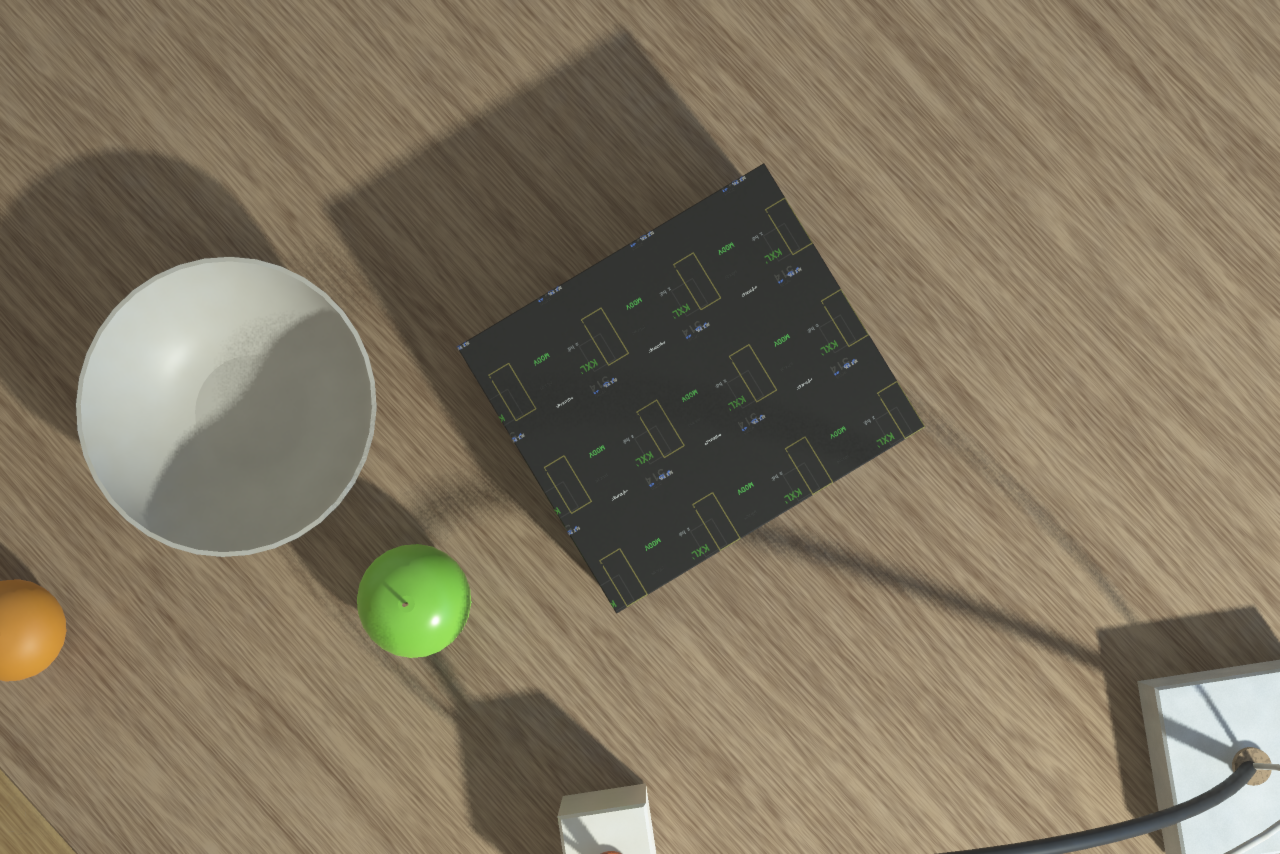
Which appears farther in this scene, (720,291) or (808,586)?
(808,586)

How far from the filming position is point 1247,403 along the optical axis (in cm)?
106.6

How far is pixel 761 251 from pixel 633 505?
180mm

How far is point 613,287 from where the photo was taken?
3.213ft

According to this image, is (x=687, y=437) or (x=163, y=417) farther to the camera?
(x=163, y=417)

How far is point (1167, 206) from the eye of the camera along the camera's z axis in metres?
1.073

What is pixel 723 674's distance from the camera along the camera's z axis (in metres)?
1.058

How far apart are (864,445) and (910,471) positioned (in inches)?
4.00

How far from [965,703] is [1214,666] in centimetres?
17.2

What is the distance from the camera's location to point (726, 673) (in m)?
1.058

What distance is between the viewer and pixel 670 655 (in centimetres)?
105.8

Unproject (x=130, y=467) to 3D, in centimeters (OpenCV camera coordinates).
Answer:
(-33.8, 2.7, 102.7)

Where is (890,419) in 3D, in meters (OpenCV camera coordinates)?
(0.158, -0.005, 0.975)

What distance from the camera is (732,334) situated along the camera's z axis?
3.209ft

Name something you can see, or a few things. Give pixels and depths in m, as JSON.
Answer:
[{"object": "box", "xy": [690, 387], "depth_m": 0.976}]

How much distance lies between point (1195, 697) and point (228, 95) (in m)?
0.771

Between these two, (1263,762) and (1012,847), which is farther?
(1263,762)

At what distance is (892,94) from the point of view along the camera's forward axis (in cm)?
107.6
